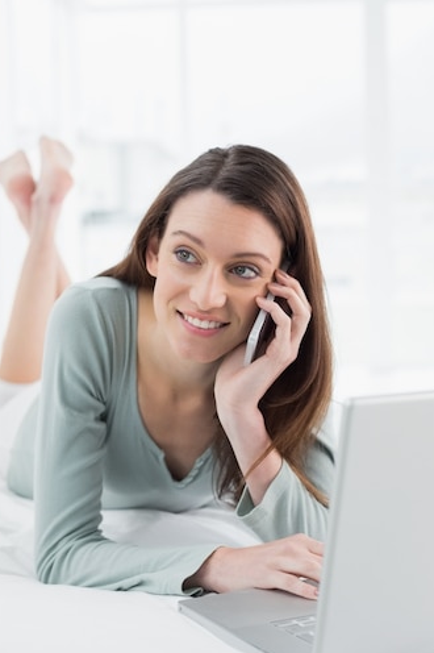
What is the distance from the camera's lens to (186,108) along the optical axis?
7.34 metres

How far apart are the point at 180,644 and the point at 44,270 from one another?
197cm

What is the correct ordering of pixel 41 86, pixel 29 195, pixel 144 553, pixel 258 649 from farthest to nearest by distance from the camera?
1. pixel 41 86
2. pixel 29 195
3. pixel 144 553
4. pixel 258 649

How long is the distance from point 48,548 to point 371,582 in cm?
68

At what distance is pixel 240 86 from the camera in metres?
7.53

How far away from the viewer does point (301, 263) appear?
1650 mm

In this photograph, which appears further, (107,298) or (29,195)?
(29,195)

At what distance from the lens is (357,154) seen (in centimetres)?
741

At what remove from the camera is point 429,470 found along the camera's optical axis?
98cm

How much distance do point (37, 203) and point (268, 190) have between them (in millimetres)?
1623

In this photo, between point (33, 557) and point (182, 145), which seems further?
point (182, 145)

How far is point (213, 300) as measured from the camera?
60.1 inches

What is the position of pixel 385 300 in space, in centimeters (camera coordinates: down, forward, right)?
(-17, 693, 115)

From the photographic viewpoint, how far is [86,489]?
5.12 feet

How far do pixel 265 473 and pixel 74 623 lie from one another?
0.48 metres

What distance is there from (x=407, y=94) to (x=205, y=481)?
18.9ft

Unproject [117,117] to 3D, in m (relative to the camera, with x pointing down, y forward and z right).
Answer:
(-1.58, 7.77, -0.75)

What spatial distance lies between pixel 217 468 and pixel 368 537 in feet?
2.81

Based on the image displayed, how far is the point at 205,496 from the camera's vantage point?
1968 mm

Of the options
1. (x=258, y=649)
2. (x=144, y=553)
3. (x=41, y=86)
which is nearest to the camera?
(x=258, y=649)

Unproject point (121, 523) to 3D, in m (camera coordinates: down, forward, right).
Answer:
(0.36, 1.83, -0.17)

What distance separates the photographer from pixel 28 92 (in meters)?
6.64
